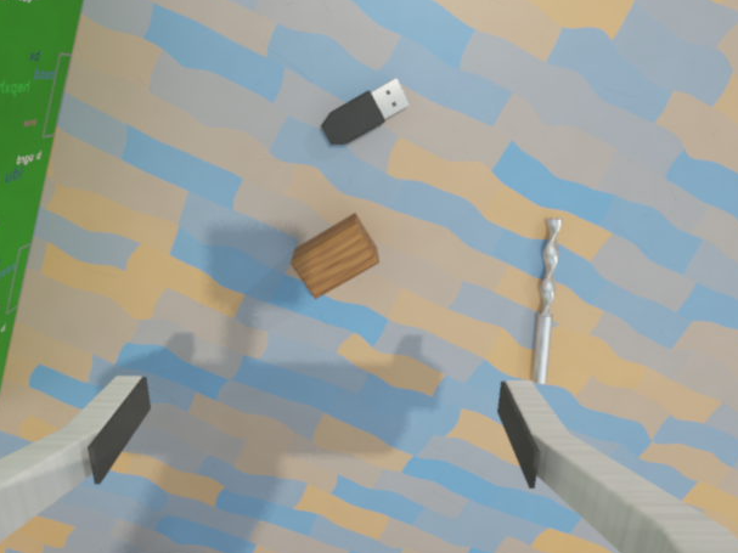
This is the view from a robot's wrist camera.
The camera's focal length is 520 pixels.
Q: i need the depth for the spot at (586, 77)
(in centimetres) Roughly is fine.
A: Roughly 22 cm.
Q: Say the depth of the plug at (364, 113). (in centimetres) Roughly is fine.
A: Depth: 22 cm.
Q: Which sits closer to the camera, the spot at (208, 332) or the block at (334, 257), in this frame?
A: The block at (334, 257) is nearer the lens.
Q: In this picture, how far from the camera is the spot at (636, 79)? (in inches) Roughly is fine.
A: 9 in.
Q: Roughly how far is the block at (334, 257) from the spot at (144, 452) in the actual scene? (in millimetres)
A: Estimated: 163 mm.
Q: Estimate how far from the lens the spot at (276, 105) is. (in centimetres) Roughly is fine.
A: Roughly 22 cm from the viewpoint.
